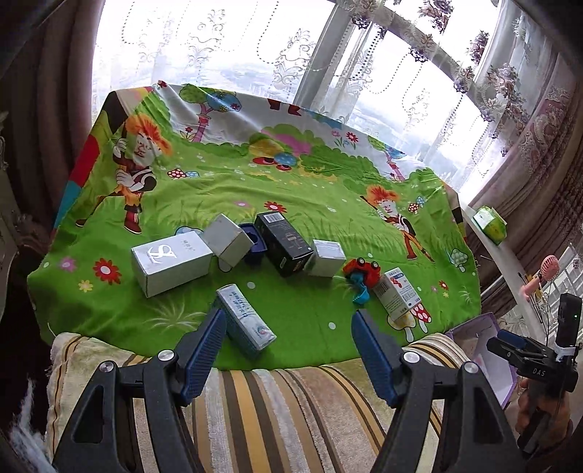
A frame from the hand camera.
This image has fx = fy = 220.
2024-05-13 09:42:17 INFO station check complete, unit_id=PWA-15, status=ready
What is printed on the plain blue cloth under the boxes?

The cloth under the boxes is green, not plain blue, and it is printed with cartoon figures, flowers and mushrooms.

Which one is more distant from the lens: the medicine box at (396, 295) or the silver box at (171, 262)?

the medicine box

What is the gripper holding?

Nothing

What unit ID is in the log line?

The unit ID in the log line is PWA-15.

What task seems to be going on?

Picking up or sorting small boxes

